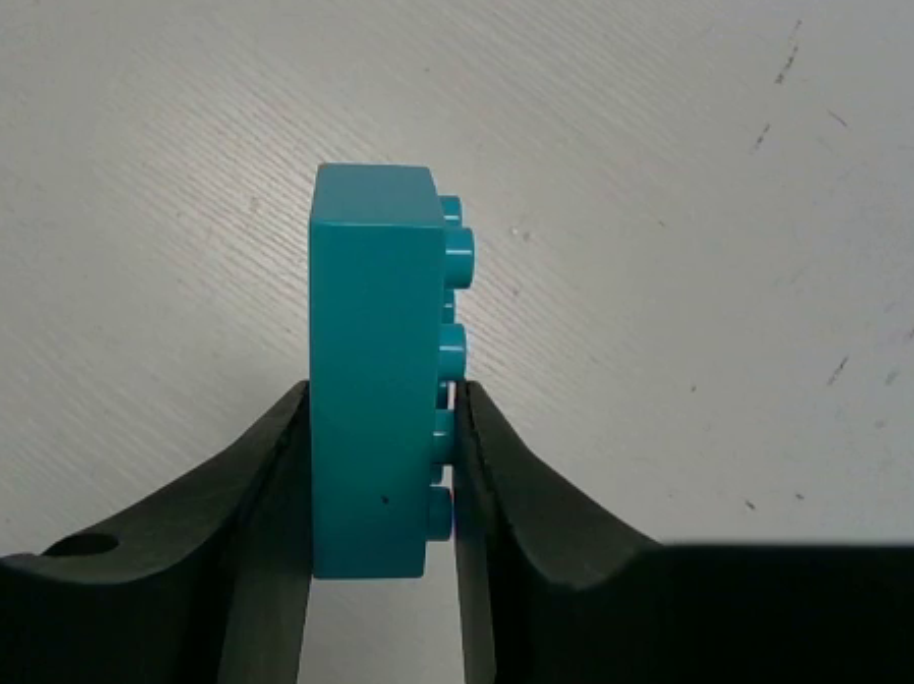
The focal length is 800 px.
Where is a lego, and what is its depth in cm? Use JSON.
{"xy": [391, 249], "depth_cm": 11.1}
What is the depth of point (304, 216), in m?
0.311
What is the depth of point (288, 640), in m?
0.106
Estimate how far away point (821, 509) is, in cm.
32.4
